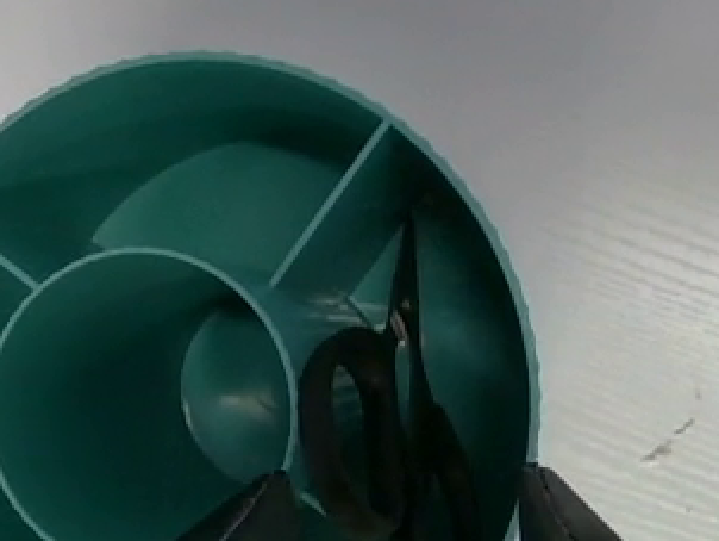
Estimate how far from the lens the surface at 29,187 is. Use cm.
About 23 cm

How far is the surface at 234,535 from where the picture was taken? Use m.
About 0.11 m

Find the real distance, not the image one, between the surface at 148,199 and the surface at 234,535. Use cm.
About 17 cm

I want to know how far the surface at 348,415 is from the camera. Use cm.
About 19 cm

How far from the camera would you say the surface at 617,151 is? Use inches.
About 11 in

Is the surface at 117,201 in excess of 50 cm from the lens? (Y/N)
N

